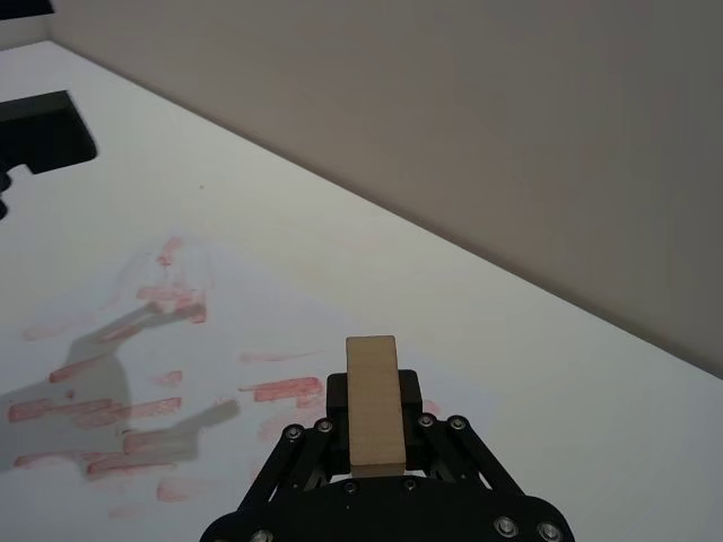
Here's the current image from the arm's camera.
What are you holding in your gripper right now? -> A rectangular wooden block.
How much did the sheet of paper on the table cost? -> I can't tell from the photo.
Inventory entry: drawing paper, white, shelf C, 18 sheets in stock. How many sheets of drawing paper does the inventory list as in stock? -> 18 sheets
What is the depth value of the spot at pixel <349, 265>? Roughly is fine. Say it as you would aloud. -> thirty-six centimetres
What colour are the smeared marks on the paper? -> The smeared marks are red.
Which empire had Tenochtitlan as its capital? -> The Aztec Empire
